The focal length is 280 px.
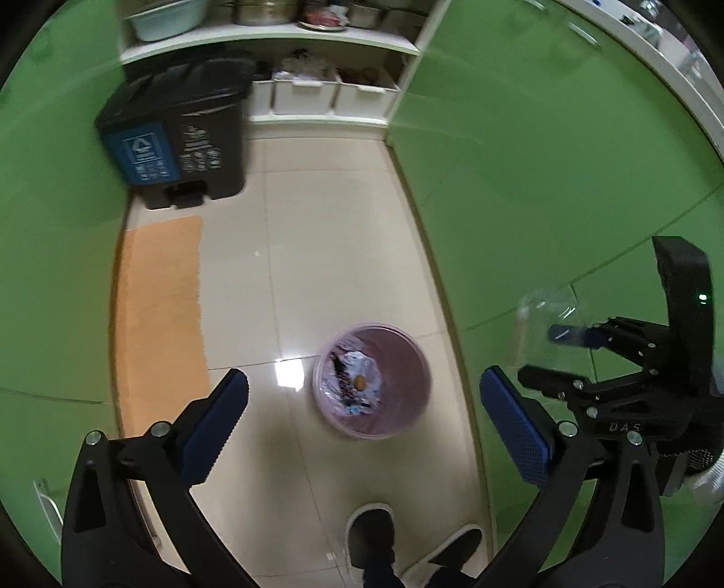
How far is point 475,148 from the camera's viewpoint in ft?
1.799

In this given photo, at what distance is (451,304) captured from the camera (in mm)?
745

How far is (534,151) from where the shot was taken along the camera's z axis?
0.399 m

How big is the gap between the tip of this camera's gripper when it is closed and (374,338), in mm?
443

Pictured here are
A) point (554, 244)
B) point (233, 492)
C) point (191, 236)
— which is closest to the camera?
point (554, 244)

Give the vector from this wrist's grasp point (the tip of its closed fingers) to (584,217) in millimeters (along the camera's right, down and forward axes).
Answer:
(363, -157, 201)

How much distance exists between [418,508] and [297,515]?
319 millimetres

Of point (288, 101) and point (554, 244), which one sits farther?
point (288, 101)

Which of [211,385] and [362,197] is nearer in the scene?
[211,385]

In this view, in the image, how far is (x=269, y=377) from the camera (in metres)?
0.614

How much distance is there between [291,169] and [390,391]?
73.5 cm

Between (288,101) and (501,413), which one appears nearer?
(501,413)

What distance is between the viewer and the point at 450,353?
29.69 inches

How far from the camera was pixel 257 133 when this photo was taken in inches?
32.91

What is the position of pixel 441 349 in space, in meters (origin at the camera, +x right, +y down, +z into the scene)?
(0.225, 0.161, 0.751)

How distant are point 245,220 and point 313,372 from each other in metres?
0.463

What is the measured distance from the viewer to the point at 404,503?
572 millimetres

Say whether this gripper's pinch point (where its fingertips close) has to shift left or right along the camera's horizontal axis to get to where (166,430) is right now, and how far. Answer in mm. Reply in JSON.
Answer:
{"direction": "left", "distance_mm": 61}

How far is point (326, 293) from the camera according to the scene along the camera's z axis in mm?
723

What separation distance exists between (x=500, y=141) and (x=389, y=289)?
484 millimetres

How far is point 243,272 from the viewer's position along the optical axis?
68.4 centimetres

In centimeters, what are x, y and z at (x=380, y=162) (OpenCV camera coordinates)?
(7.0, -48.3, 94.7)

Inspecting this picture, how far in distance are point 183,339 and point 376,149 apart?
0.915 metres

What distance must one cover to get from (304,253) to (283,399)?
1.273 feet

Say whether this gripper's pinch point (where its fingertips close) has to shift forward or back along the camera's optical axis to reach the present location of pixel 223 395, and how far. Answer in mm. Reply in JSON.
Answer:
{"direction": "back", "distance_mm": 42}

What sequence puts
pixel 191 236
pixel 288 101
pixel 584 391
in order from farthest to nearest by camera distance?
pixel 288 101 > pixel 191 236 > pixel 584 391

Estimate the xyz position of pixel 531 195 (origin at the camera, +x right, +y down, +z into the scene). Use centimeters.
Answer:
(32.3, -18.5, 43.5)
